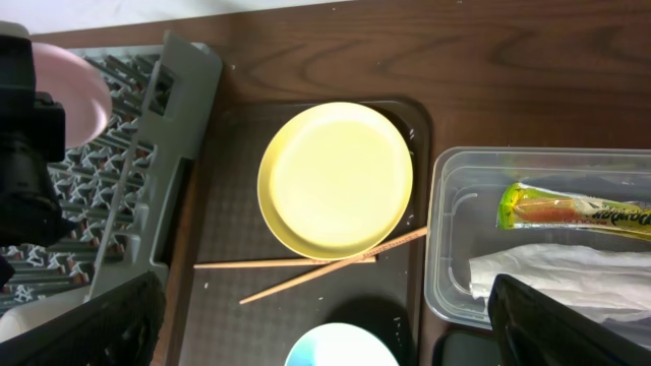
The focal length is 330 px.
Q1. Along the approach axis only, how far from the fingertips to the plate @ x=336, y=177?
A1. Close to 28.9 centimetres.

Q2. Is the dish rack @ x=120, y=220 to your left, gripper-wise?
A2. yes

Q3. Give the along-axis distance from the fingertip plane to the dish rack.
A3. That'd be 25.6 centimetres.

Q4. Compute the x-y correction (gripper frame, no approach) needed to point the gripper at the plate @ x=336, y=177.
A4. Shift 1.4 centimetres right and 8.8 centimetres down.

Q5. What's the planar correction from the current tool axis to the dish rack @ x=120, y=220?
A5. You'd move 23.7 centimetres left and 12.8 centimetres down.

